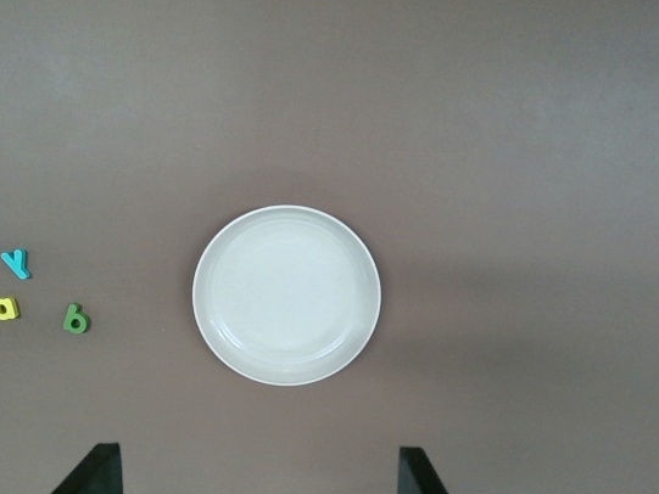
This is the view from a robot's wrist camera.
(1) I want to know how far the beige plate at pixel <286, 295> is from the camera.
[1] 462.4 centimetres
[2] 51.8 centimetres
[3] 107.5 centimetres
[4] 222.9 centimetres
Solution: 2
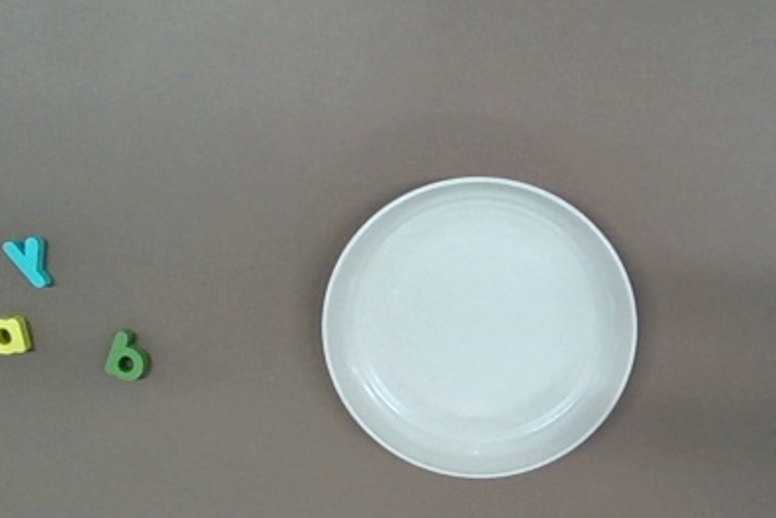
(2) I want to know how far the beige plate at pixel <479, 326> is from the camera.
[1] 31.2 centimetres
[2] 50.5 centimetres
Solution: 2
